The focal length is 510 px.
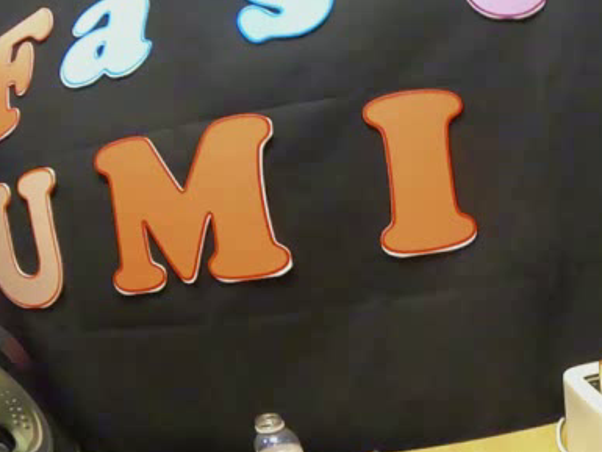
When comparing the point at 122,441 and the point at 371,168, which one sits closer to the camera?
the point at 371,168

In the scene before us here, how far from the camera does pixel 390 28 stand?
0.811 meters

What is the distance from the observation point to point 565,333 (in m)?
0.761

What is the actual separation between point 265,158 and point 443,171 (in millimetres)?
306

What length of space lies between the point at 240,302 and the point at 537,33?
0.759 metres

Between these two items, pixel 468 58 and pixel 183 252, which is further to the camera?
pixel 183 252

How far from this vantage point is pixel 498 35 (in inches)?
30.59

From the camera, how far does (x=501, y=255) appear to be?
30.78 inches

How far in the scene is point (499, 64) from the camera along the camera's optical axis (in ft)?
2.547

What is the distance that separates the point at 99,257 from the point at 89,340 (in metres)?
0.190

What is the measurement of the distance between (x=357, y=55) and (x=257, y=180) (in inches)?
11.61

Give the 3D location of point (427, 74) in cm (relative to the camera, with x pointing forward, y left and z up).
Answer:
(80.0, -20.2, 29.7)

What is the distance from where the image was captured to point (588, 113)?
744 millimetres

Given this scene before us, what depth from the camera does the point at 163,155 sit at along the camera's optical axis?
2.900 ft

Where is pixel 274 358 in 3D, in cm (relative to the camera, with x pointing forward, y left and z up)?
(86.1, 5.9, -26.1)

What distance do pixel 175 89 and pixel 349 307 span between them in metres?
0.545

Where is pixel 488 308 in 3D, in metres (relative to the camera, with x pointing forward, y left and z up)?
(0.788, -0.314, -0.163)

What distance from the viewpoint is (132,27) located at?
2.994 feet

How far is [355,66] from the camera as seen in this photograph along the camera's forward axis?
822 millimetres

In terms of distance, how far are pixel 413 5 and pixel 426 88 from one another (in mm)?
186

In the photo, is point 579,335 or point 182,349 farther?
point 182,349
